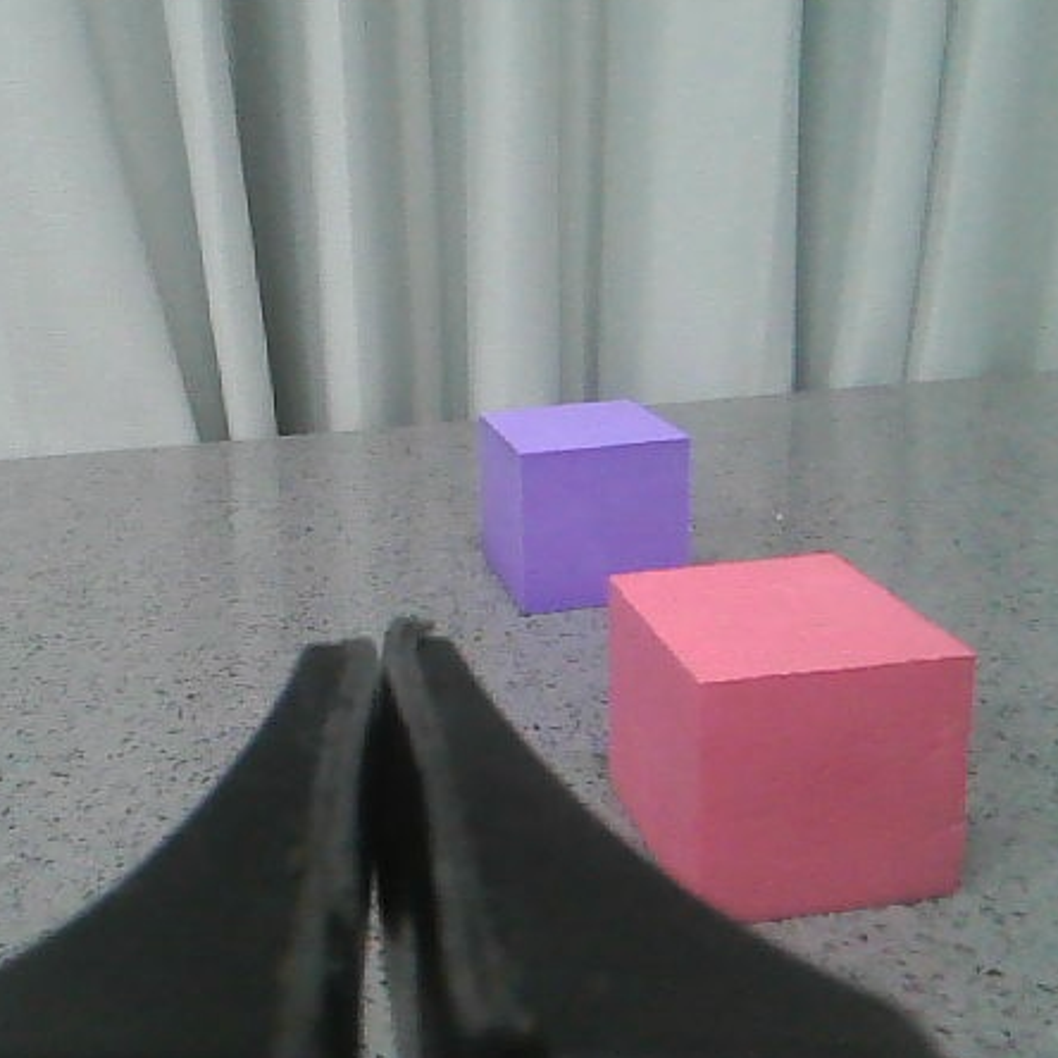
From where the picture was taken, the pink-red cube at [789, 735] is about 24.2 centimetres away.
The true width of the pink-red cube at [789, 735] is 8.3 centimetres.
